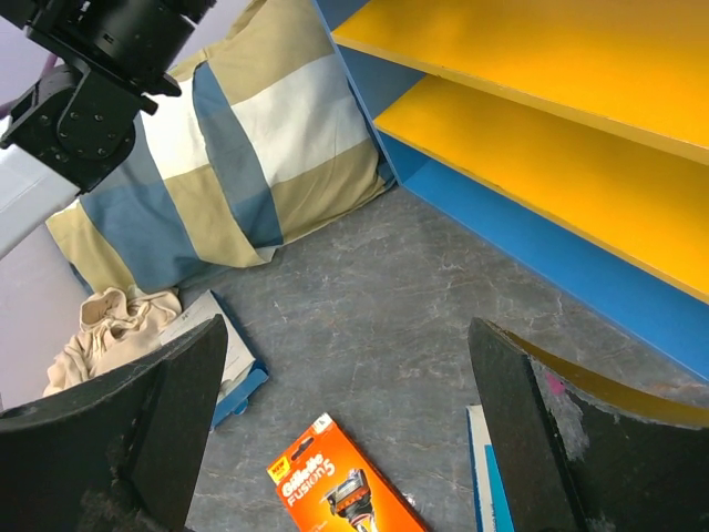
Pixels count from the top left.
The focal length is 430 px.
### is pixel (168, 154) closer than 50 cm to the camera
no

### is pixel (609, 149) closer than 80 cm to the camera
yes

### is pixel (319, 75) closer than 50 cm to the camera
no

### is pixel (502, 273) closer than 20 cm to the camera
no

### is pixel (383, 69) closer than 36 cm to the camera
no

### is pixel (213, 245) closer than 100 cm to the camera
yes

